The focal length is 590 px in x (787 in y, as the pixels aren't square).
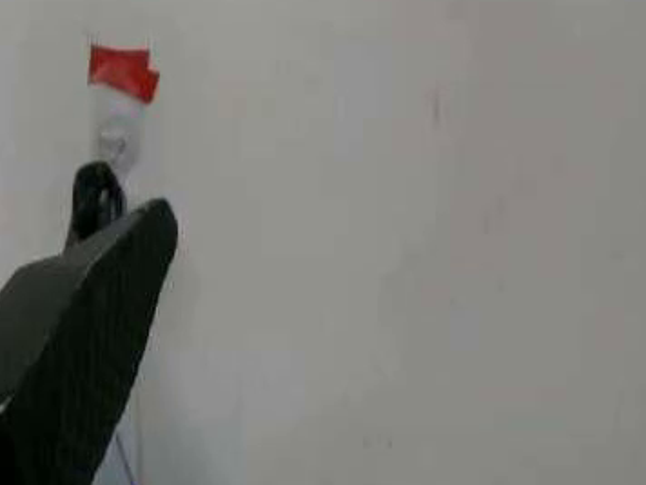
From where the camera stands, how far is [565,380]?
45.5cm

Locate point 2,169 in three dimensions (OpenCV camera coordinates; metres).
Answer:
(-0.260, -0.045, 0.492)

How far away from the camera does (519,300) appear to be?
46.0 centimetres

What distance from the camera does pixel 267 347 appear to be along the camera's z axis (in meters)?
0.470

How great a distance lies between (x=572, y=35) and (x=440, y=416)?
25.7 centimetres

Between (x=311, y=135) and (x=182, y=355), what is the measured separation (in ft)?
0.544

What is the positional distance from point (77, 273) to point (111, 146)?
0.417 m

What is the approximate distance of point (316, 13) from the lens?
0.483 meters

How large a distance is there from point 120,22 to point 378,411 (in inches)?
12.51

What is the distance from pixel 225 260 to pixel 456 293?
18.4 cm

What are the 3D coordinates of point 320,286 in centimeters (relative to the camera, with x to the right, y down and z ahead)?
(-0.1, 2.5, 47.0)

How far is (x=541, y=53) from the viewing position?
1.542 feet

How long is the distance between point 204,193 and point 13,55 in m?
0.184

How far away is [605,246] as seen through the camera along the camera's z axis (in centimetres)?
45.9

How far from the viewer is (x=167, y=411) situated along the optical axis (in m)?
0.472

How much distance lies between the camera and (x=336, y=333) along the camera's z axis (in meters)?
0.467

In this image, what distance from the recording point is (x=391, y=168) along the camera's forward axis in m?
0.472

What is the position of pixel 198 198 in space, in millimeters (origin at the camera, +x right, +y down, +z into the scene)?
(-99, -27, 480)
